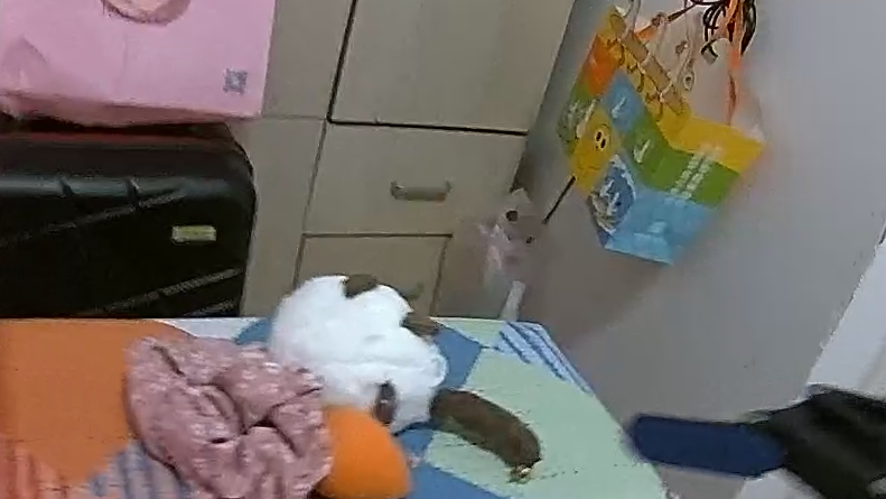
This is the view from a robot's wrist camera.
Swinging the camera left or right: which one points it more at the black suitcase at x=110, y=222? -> Left
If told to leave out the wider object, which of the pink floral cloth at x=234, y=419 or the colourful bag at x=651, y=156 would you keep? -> The pink floral cloth
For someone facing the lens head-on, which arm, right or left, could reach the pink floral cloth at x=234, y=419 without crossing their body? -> Right
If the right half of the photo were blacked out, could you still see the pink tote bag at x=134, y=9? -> Yes
